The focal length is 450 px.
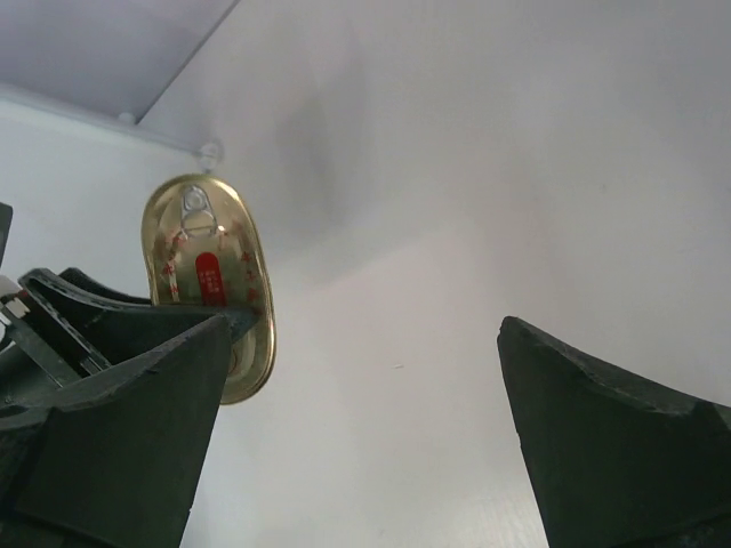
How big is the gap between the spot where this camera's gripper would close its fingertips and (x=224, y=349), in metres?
0.046

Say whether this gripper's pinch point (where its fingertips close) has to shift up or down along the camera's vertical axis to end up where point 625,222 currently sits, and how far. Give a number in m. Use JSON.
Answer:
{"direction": "up", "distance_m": 0.052}

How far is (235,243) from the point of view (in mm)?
276

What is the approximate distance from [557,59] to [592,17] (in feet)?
0.110

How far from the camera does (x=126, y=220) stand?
21.83 inches

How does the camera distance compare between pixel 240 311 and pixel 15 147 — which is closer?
pixel 240 311

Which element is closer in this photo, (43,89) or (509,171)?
(509,171)

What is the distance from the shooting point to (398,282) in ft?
1.349

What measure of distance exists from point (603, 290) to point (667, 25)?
0.178 metres

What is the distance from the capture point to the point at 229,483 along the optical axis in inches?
21.88

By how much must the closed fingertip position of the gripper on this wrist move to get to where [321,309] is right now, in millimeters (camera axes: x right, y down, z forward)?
(-48, 21, 320)

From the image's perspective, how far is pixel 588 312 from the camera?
1.017ft

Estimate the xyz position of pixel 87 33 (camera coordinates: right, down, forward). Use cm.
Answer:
(-39.8, -33.9, 62.4)

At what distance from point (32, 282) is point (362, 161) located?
0.298 m

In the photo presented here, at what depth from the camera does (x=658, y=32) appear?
29.2cm

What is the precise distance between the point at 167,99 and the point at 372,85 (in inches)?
16.86

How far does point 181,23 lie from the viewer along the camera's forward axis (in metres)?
0.647

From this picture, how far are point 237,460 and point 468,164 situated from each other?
44.0 centimetres

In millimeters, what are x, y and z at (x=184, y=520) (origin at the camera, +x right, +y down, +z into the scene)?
(-47, 63, 113)

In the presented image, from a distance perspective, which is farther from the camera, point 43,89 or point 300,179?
point 43,89

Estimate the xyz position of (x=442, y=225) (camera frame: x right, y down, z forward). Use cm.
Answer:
(6.3, -4.1, 38.5)

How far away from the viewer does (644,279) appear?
290 millimetres

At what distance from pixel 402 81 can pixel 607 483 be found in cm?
40.4

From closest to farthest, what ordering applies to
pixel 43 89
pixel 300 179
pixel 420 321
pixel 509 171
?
pixel 509 171, pixel 420 321, pixel 300 179, pixel 43 89

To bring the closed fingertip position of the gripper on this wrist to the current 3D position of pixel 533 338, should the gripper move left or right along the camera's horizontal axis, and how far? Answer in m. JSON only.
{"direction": "right", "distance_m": 0.046}

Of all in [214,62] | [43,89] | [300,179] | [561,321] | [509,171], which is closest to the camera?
[561,321]

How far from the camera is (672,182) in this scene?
0.283 meters
